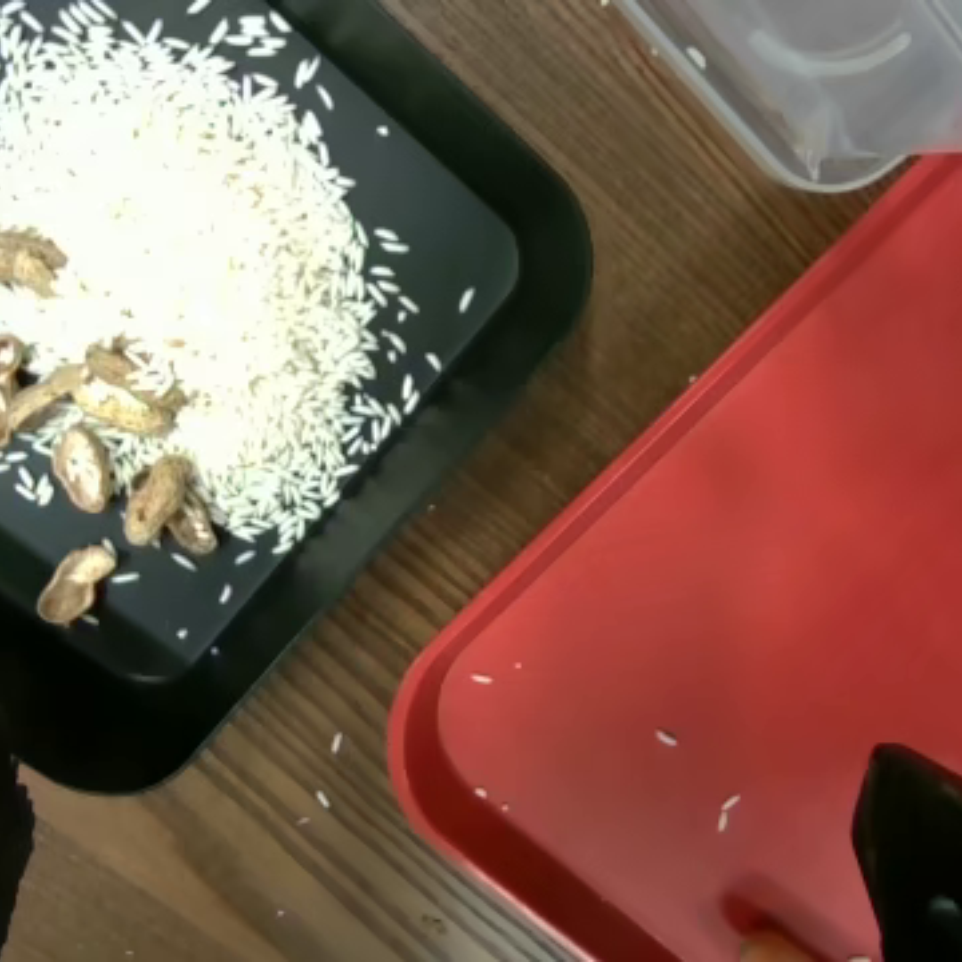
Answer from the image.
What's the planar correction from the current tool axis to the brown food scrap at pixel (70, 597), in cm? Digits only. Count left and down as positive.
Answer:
10.1, 6.1
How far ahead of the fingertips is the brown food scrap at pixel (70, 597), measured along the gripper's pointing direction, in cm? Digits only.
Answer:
12.9
